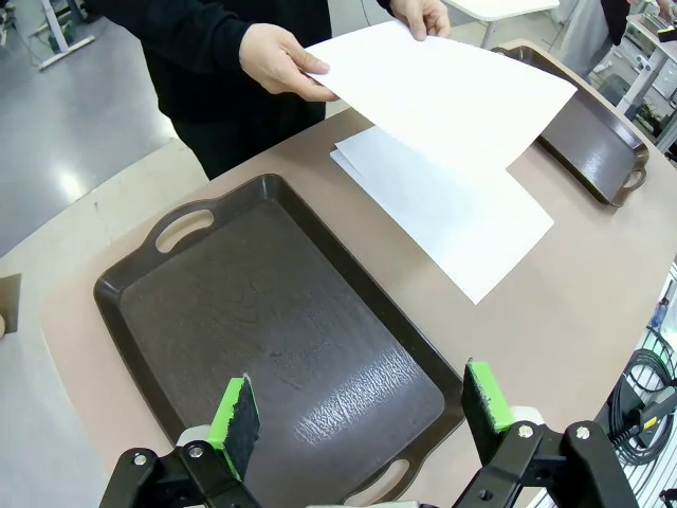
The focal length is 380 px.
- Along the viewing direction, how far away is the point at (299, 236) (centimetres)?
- 47.8 centimetres
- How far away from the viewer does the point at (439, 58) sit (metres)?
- 0.393 metres
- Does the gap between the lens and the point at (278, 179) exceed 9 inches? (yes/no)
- yes
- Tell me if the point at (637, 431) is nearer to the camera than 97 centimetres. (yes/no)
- yes
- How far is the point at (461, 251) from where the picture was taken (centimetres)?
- 49.4 centimetres
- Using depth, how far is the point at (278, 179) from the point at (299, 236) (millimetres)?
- 82 millimetres
